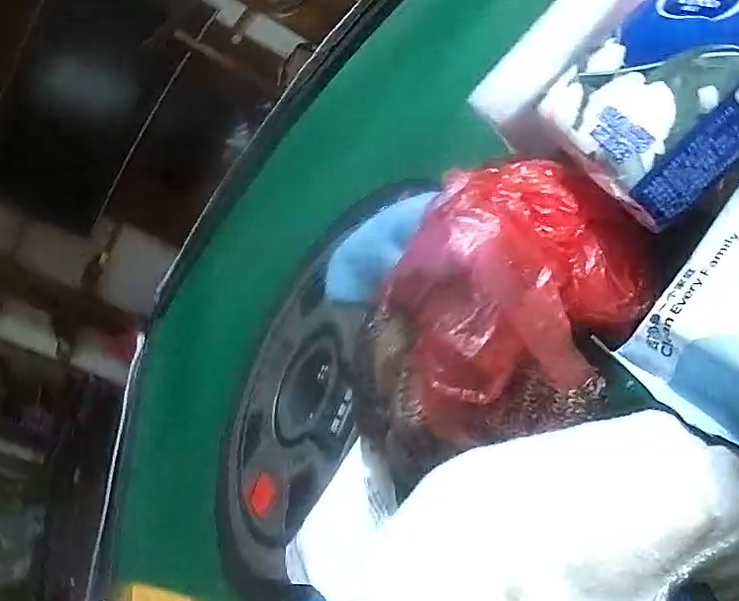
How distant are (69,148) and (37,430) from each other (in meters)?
1.75

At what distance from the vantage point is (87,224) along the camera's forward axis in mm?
2603

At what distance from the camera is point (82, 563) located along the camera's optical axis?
1614 millimetres

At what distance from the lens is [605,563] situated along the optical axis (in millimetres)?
90

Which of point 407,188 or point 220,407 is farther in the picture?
point 220,407

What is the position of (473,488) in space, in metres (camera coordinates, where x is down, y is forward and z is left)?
(0.035, 0.110, -0.019)

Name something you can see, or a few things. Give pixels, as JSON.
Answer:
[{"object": "blue tissue box", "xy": [695, 78]}, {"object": "red plastic bag", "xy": [508, 287]}]

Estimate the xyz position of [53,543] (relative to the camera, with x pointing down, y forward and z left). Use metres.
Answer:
(0.659, 1.584, 1.002)

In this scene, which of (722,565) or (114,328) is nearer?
(722,565)

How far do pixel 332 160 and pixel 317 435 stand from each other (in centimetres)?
20.6

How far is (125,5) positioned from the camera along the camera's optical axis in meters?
1.99

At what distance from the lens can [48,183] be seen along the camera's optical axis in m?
2.42

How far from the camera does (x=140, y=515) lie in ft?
1.48

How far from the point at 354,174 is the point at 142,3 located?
7.091 feet

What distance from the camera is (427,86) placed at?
0.32 m

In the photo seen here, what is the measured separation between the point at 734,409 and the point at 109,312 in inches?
127.12

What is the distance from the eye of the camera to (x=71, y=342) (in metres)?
3.05

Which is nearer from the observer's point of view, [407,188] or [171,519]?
[407,188]
